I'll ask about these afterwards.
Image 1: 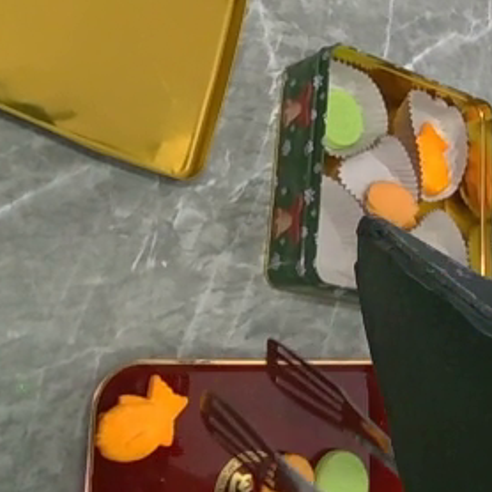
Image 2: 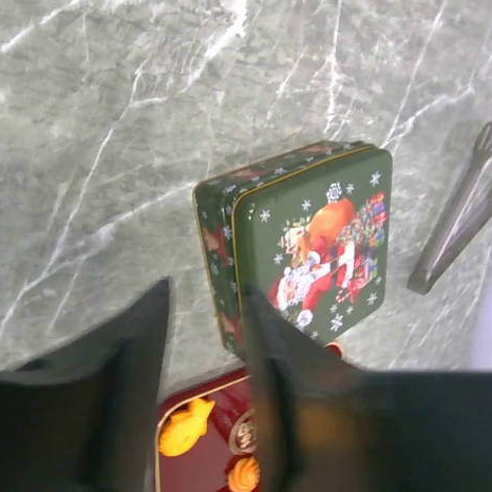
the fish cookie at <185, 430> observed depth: 37 cm.
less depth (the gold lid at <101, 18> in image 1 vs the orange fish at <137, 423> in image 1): The orange fish.
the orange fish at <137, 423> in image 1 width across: 4 cm.
